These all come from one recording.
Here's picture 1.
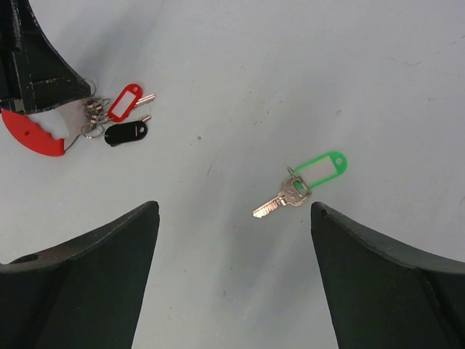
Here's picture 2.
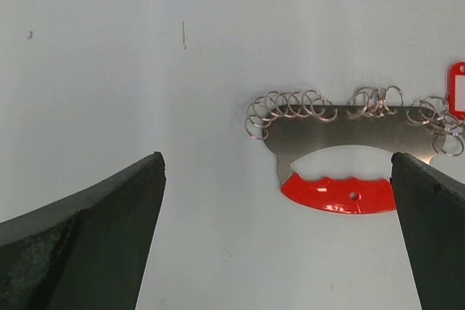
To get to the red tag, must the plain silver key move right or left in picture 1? Left.
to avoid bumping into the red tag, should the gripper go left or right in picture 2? Left.
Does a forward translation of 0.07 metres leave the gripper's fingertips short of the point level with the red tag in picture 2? Yep.
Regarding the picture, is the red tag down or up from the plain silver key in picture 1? Up.
